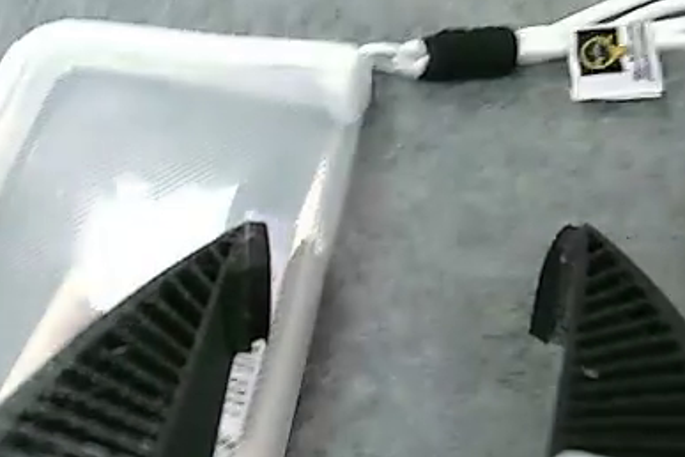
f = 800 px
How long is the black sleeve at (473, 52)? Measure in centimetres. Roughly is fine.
3
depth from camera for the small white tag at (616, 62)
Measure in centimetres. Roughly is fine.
26
